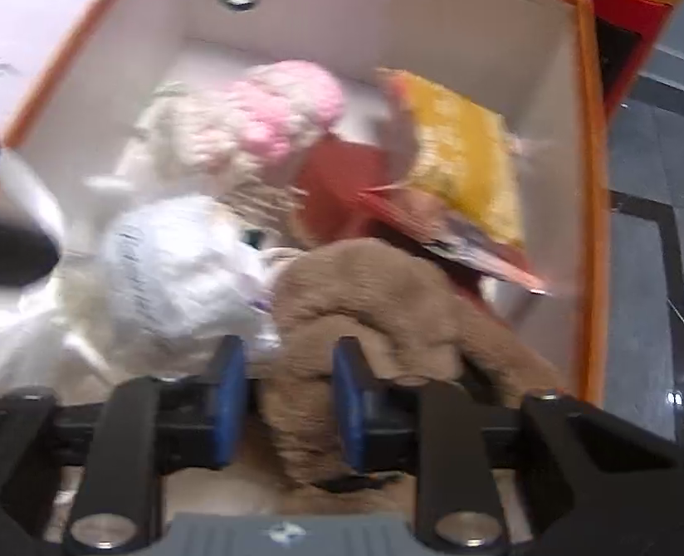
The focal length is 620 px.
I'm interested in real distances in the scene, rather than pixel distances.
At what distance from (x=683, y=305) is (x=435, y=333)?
4.212 ft

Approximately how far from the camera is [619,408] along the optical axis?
112.5cm

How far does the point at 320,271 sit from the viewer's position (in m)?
0.203

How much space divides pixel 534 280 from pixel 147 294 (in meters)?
0.177

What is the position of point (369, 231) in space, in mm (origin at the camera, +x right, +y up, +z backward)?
(12, 19, -257)

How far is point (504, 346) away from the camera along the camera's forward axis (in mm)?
207

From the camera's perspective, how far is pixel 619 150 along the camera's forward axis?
1.396 meters

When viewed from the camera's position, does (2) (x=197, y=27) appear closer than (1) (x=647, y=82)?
Yes

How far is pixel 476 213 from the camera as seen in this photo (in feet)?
0.833

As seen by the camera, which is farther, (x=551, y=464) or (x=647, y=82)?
(x=647, y=82)

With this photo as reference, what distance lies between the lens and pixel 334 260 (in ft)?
0.669

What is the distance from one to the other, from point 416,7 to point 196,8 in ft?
0.432

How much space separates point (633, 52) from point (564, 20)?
0.848 m

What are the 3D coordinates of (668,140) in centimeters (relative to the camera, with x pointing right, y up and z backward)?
(86.5, 33.3, -144.4)

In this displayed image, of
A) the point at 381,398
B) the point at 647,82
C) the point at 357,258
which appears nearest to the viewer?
the point at 381,398

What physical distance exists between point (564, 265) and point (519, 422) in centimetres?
16.7

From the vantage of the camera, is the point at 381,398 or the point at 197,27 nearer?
the point at 381,398

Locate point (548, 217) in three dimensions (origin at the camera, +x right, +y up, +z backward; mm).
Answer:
(94, 26, -271)

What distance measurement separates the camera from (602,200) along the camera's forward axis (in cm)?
22.6

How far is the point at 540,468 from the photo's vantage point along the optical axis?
0.258 ft

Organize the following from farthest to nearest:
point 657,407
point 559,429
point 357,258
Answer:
1. point 657,407
2. point 357,258
3. point 559,429

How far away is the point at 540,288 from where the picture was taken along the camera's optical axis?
0.857 ft

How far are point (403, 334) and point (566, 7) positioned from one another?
200 mm
